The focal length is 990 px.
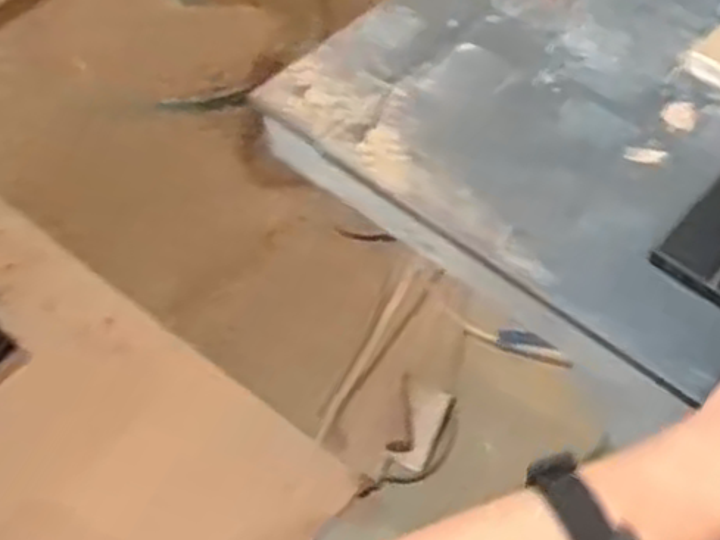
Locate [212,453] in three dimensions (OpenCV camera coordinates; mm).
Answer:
(-101, 130, 739)

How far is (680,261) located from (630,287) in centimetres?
3.2

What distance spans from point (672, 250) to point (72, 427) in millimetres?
468

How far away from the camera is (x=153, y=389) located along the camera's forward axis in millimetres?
776

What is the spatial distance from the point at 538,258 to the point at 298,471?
0.888 ft

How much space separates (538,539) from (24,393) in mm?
506

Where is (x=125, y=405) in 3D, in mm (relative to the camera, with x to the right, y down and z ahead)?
(-168, 99, 774)

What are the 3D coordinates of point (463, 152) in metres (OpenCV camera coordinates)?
(0.062, -0.070, 0.582)

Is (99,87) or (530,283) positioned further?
(99,87)

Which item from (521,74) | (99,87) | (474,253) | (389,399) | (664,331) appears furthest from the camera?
(99,87)

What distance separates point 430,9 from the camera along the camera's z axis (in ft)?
2.14

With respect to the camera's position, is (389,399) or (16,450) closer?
(16,450)

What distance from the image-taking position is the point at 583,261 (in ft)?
1.75

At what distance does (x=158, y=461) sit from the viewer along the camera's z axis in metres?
0.75

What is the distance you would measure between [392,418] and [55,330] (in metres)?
0.59

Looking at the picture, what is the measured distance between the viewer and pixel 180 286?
1429 mm

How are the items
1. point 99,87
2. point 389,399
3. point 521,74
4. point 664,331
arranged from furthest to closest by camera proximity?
point 99,87, point 389,399, point 521,74, point 664,331

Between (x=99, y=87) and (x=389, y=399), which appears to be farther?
(x=99, y=87)

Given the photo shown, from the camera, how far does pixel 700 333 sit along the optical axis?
0.49 m

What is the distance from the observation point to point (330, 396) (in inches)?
52.49

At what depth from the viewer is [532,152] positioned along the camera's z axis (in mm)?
582

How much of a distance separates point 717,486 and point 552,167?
22.7 centimetres

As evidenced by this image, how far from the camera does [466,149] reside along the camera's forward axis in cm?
58.3
